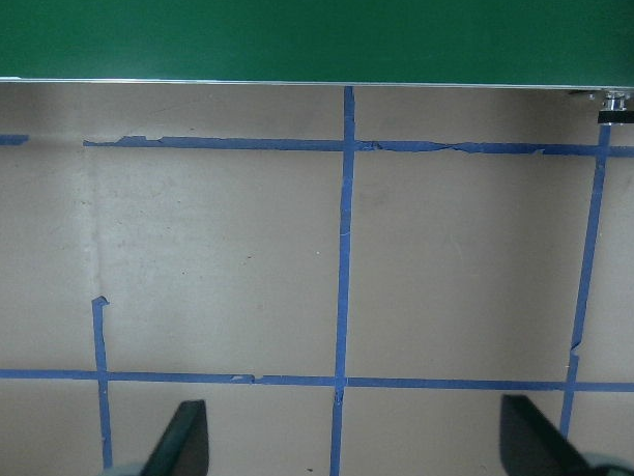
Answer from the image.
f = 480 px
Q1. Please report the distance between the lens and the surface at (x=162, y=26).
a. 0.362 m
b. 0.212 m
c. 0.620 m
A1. a. 0.362 m

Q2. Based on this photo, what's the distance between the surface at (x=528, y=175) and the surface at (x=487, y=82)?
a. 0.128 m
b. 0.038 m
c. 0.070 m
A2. a. 0.128 m

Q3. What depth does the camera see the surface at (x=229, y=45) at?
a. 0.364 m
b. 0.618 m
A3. a. 0.364 m

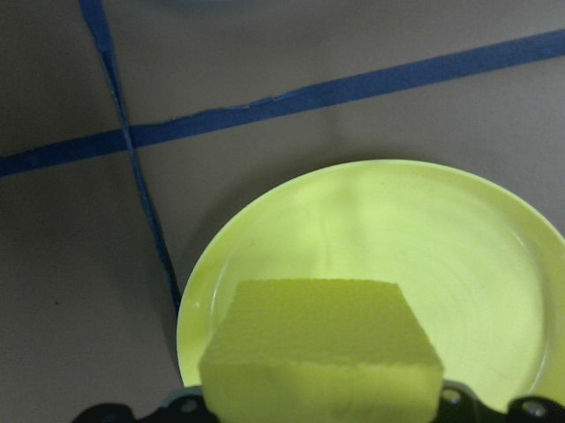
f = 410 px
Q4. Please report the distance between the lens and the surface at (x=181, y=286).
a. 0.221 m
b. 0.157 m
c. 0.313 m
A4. a. 0.221 m

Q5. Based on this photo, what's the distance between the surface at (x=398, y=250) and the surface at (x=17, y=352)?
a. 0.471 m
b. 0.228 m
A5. b. 0.228 m

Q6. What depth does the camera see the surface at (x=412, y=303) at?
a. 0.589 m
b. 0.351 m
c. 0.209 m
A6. c. 0.209 m

